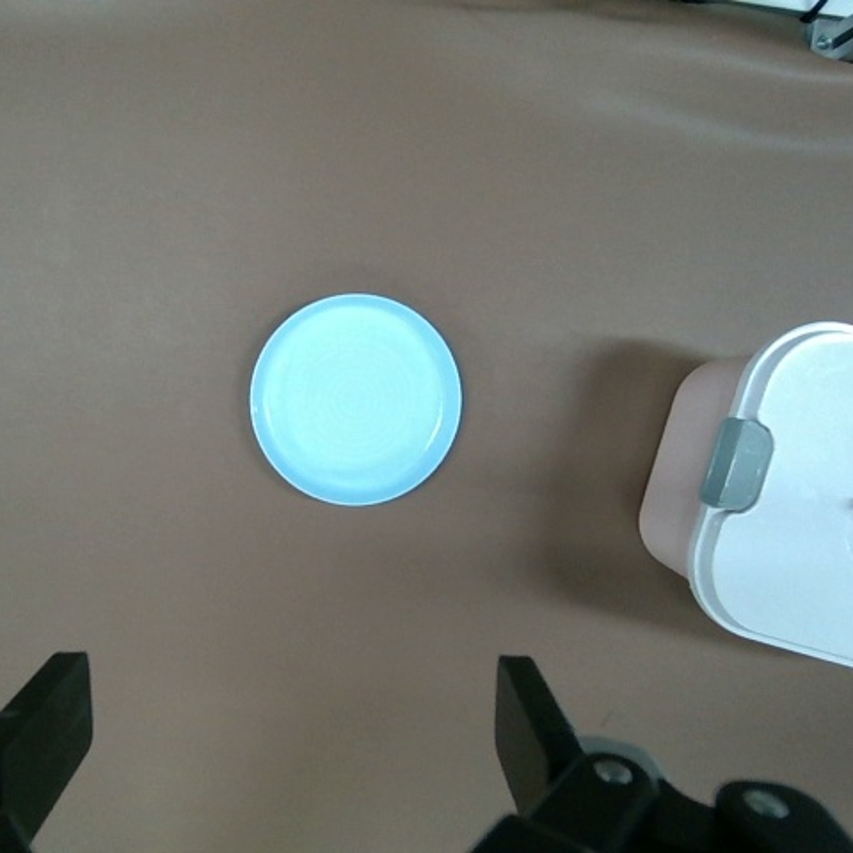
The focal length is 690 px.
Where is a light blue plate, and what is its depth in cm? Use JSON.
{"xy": [356, 382], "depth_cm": 61.8}
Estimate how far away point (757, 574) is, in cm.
49.3
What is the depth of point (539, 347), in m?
0.63
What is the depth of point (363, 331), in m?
0.61
